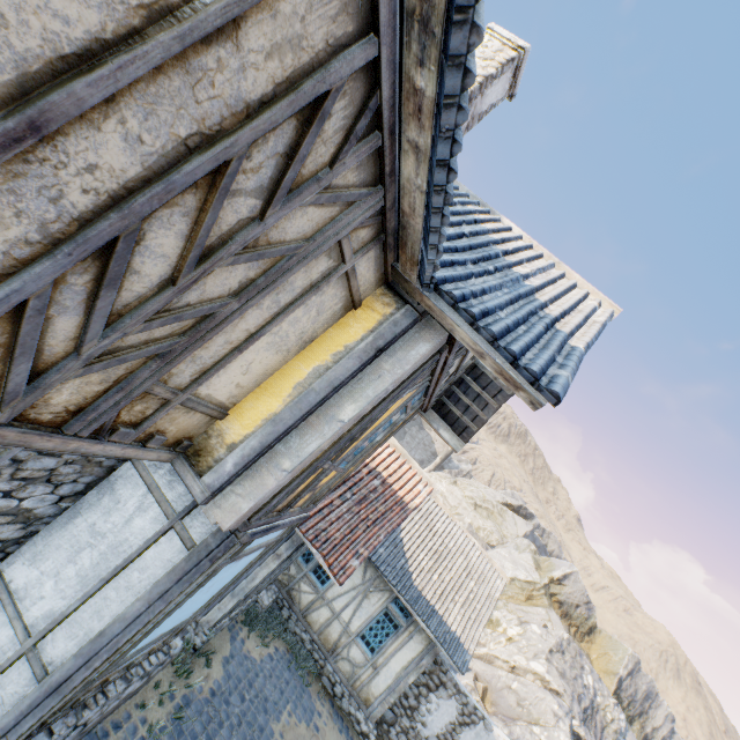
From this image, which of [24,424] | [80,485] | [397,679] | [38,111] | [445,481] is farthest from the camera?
[445,481]

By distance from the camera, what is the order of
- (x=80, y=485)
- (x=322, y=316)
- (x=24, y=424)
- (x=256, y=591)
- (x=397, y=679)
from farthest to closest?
(x=397, y=679)
(x=256, y=591)
(x=80, y=485)
(x=322, y=316)
(x=24, y=424)

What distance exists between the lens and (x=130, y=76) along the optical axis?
130cm

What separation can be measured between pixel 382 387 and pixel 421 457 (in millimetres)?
46494

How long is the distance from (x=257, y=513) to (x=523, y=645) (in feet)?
82.9

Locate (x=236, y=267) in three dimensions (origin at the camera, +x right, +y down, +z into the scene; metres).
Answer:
(-0.86, -0.66, 2.38)

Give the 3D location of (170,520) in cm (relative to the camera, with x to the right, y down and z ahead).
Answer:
(-217, 164, 402)

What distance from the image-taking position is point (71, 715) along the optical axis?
4.27 metres

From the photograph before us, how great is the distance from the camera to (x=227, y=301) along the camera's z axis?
2.50m

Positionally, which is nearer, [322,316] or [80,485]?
[322,316]

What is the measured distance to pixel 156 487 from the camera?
13.6ft

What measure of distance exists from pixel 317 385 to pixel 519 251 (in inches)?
163

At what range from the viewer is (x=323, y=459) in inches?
160

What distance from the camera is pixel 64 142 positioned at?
4.38 feet

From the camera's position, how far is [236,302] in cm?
256

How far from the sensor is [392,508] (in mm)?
9539

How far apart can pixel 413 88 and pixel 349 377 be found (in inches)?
96.6

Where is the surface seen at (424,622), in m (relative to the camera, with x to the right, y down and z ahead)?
(1.69, 7.77, 11.38)

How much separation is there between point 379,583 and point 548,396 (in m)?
11.3

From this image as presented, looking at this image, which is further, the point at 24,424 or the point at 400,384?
the point at 400,384

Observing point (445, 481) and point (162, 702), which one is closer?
point (162, 702)

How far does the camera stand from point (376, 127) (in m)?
2.32

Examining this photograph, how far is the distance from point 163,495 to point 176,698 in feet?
17.9
